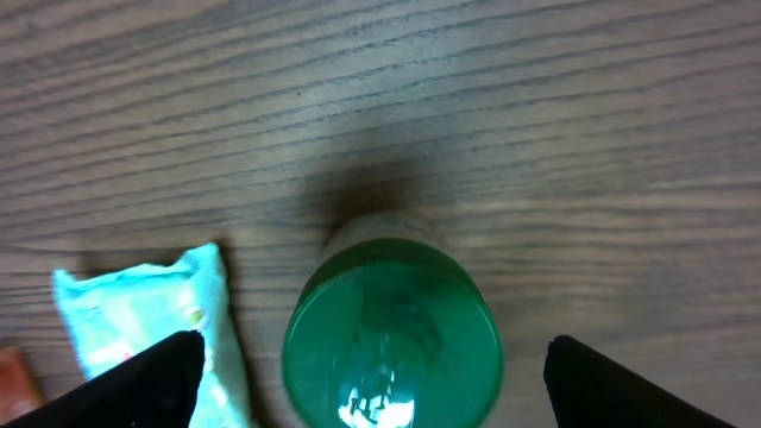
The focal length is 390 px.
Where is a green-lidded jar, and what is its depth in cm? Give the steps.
Location: (395, 360)
Edges: (291, 319), (492, 319)
Apparent size = 492 − 291 = 201 px
True size ≈ 5.6 cm
Depth = focal length × true size ÷ apparent size = 390 × 5.6 ÷ 201 = 10.9 cm
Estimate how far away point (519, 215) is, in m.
0.19
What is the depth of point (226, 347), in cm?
18.6
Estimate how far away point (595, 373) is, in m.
0.07
